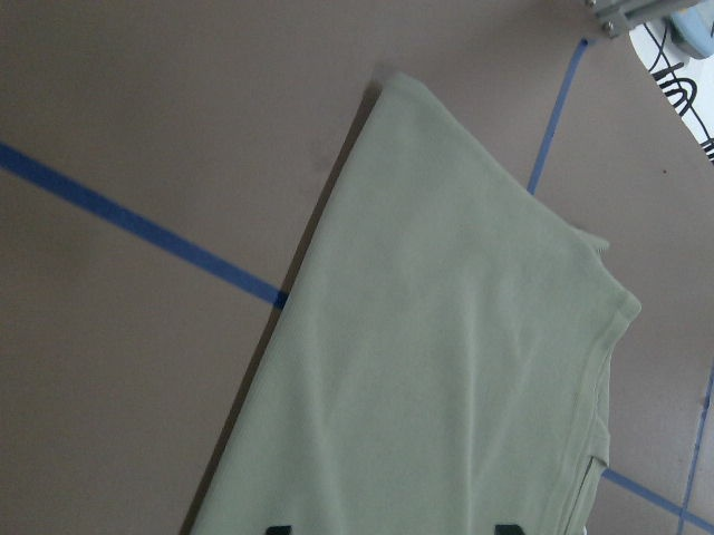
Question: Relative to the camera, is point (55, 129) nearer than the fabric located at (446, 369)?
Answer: Yes

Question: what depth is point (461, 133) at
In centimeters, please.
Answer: Approx. 37.8 cm

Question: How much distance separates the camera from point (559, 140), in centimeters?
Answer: Approx. 44.8 cm

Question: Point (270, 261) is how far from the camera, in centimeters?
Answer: Approx. 29.0 cm

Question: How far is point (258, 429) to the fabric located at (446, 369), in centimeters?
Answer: Approx. 14.1 cm

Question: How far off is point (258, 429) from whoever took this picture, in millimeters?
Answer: Approx. 283 mm

